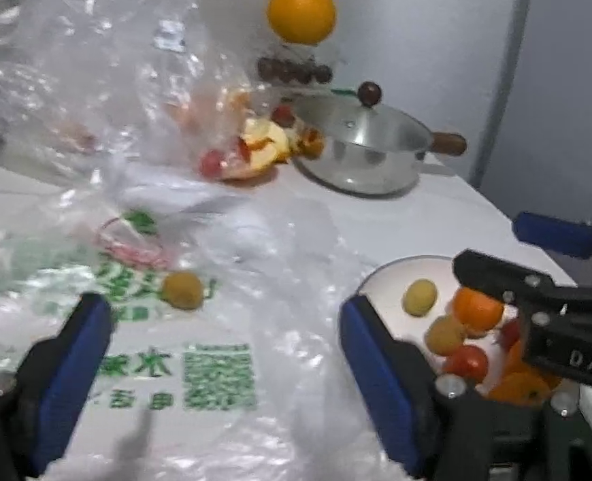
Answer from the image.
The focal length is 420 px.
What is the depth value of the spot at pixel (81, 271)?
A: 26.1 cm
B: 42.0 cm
A
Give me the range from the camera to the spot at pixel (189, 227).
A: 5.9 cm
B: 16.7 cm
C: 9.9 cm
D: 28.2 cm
D
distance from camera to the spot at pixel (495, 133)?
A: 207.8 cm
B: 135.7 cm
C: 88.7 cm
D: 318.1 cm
C
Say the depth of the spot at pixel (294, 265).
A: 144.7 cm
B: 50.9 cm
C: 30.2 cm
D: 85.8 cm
C
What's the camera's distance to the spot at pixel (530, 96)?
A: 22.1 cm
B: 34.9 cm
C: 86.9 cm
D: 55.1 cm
D
